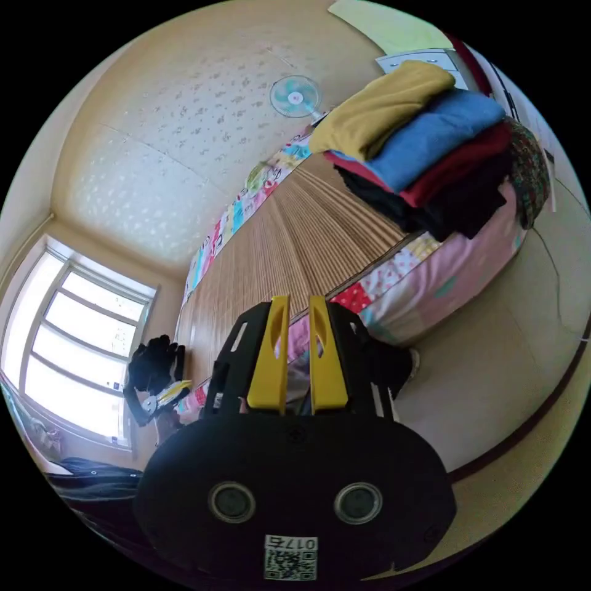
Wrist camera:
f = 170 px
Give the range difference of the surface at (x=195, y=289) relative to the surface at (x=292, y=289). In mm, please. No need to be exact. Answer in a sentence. The camera's distance to the surface at (x=195, y=289) is greater than its distance to the surface at (x=292, y=289) by 805 mm.
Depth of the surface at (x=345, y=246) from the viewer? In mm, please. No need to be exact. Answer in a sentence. Seen from the camera, the surface at (x=345, y=246) lies at a depth of 358 mm.
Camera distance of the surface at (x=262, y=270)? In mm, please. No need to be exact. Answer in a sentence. The photo places the surface at (x=262, y=270) at a depth of 562 mm.
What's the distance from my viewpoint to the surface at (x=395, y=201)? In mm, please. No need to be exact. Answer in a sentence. Relative to the camera, the surface at (x=395, y=201) sits at a depth of 240 mm.
